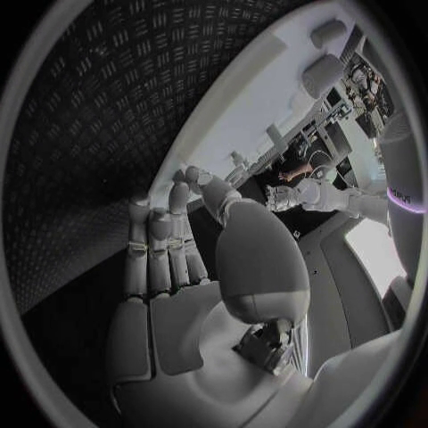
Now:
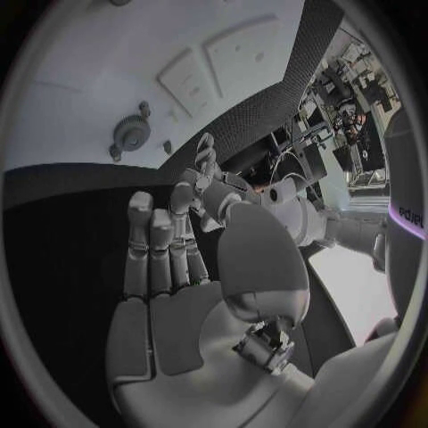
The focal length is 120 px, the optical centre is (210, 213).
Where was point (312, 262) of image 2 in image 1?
[348, 238]
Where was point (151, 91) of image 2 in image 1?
[250, 153]
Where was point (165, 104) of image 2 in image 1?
[252, 156]
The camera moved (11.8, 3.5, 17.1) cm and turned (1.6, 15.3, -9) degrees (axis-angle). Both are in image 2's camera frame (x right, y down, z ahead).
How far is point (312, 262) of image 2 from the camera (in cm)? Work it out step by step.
Same point in image 1: (348, 238)
Lens distortion: too large to triangulate
Depth ~ 170.1 cm
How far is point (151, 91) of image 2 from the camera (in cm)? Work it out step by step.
Same point in image 1: (250, 153)
Lens distortion: too large to triangulate
Depth ~ 11.7 cm
